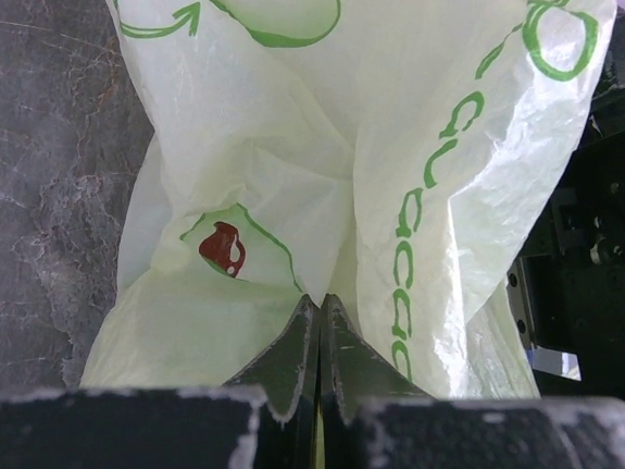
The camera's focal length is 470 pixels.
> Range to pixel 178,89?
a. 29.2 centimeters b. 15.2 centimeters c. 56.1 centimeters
b
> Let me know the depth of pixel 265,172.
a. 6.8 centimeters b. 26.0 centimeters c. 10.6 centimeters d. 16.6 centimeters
d
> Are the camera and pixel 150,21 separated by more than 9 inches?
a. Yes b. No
b
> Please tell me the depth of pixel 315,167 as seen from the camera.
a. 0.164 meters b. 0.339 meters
a
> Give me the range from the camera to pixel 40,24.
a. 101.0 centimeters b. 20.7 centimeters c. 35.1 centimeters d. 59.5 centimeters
b
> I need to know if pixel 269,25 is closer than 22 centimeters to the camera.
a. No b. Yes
b
